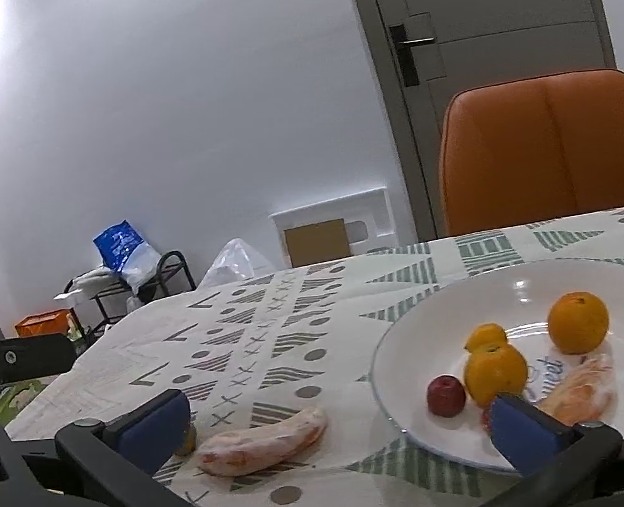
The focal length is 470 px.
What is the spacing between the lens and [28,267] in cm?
231.1

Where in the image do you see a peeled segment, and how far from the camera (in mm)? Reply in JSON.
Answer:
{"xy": [581, 391], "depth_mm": 208}

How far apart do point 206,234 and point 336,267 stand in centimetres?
151.7

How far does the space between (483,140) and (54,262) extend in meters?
2.276

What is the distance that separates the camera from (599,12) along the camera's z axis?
51.61 inches

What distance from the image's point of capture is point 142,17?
1.704 metres

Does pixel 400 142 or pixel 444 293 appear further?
pixel 400 142

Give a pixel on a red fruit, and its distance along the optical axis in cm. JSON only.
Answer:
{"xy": [446, 394], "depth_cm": 25.2}

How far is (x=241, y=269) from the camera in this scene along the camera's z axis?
5.784ft

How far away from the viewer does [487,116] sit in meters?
0.713

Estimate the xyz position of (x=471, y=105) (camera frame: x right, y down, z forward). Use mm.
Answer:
(262, -250, 725)

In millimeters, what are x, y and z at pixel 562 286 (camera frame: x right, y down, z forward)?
(181, 22, 306)

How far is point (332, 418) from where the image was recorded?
296 mm

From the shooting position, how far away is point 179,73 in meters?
1.766

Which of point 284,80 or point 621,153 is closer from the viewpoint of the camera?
point 621,153

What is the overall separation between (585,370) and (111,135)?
6.850ft

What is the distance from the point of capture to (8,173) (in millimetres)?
2121

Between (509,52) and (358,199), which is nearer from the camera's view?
(509,52)

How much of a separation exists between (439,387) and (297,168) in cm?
161.0
